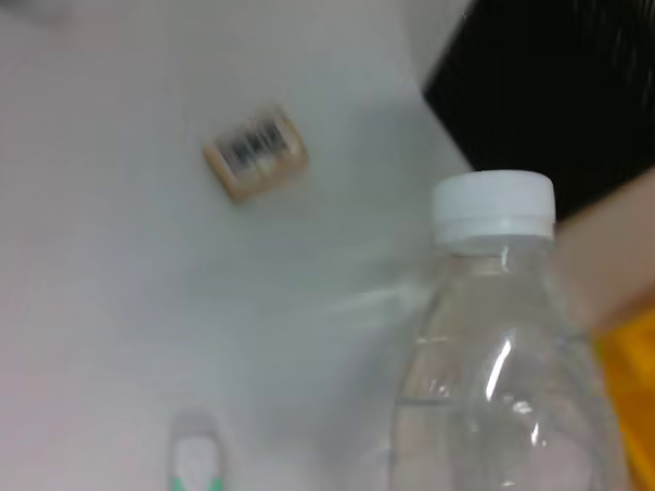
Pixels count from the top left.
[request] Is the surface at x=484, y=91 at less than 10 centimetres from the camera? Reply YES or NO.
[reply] NO.
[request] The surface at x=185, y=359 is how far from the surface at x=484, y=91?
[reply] 13.6 centimetres.
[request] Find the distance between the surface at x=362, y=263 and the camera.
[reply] 24.2 centimetres.
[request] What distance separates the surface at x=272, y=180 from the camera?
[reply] 23.9 centimetres.
